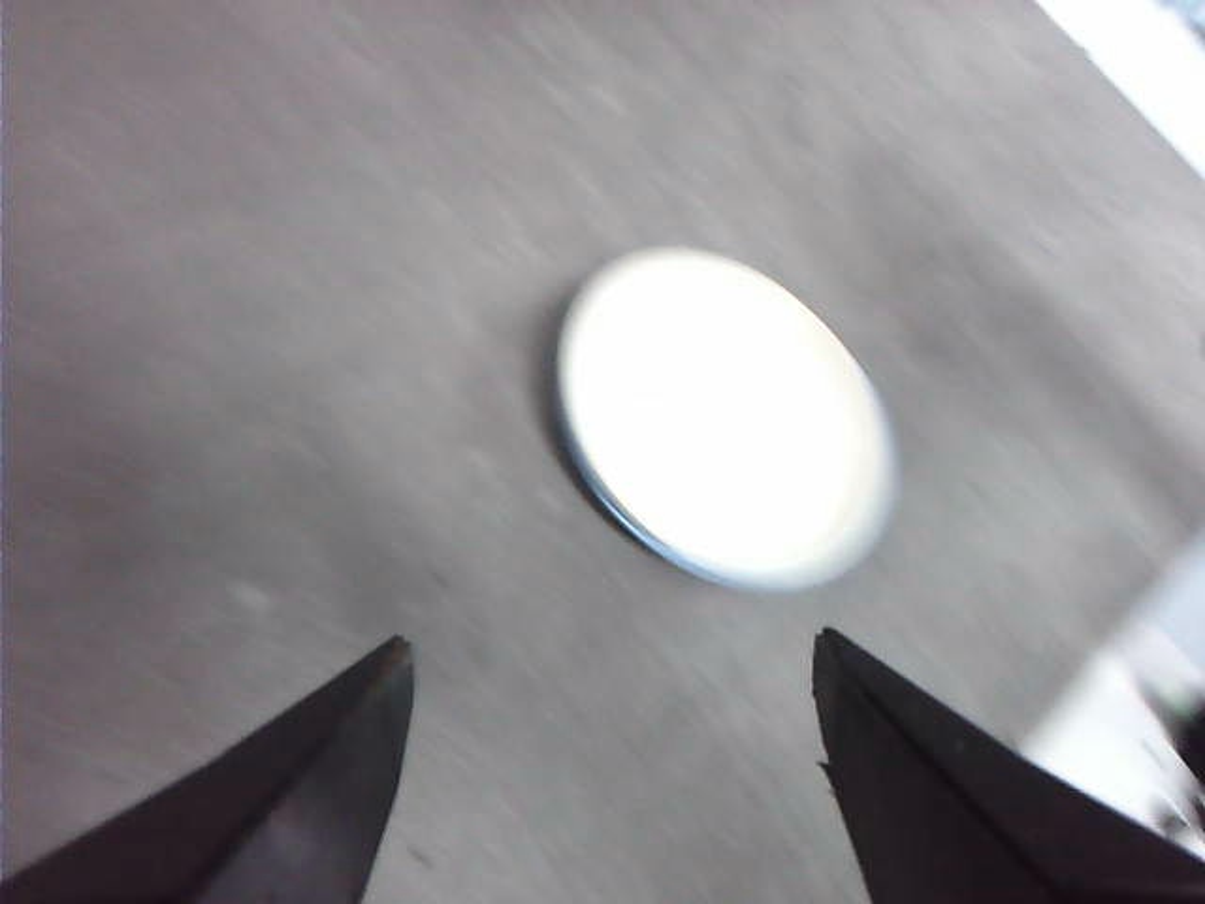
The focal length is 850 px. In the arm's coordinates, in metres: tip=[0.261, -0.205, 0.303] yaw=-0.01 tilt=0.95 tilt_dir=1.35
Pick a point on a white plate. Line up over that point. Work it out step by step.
White plate: at (725, 424)
Spot straight below the gripper: (426, 879)
Offset right in the picture ≈ 0.145 m
Offset up in the picture ≈ 0.242 m
Picture right, in the arm's axes = (cos(yaw), sin(yaw)) = (cos(-0.01), sin(-0.01)) = (1.000, -0.010)
Picture up, in the arm's axes = (-sin(yaw), cos(yaw)) = (0.010, 1.000)
Move = offset right * picture right + offset up * picture up = 0.145 * (1.000, -0.010) + 0.242 * (0.010, 1.000) = (0.147, 0.241) m
Target = tip + move = (0.261, -0.205) + (0.147, 0.241) = (0.408, 0.036) m
Length of the move = sqrt(0.147^2 + 0.241^2) = 0.282 m
Lined up before moving (within 0.02 m)? 0.282 >= 0.02, so no
